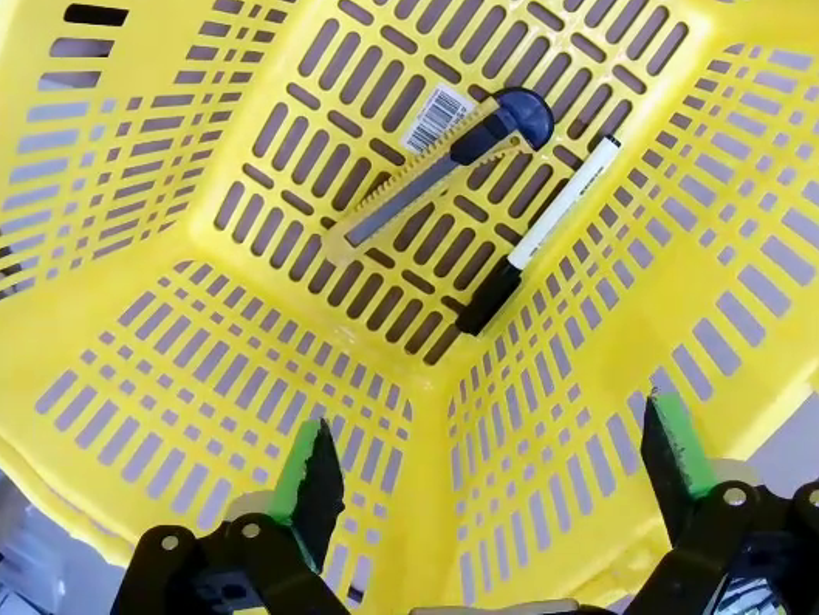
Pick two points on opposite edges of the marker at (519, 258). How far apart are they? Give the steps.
Physical span ≈ 13.8 cm
Edges: (462, 332), (613, 138)
Span in the image = √((613 − 462)² + (332 − 138)²) = 246 px
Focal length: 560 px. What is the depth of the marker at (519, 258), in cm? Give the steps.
Depth = focal length × physical span / span in the image = 560 × 13.8 / 246 = 31.4 cm
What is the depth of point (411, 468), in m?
0.285
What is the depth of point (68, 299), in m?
0.216
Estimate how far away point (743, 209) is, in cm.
18.9
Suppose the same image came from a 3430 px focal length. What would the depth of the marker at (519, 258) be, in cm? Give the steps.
Depth = focal length × physical span / span in the image = 3430 × 13.8 / 246 = 192.4 cm
